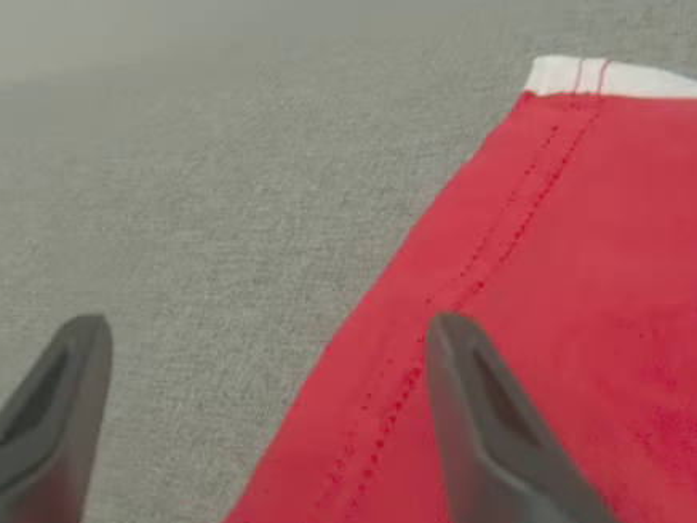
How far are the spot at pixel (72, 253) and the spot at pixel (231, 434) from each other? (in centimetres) approximately 11.6 cm
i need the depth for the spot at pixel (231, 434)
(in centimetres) approximately 18.4 cm
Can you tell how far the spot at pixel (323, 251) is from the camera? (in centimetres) approximately 22.0 cm
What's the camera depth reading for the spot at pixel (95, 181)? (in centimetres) approximately 30.4 cm
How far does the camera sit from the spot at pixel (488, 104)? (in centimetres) approximately 24.9 cm
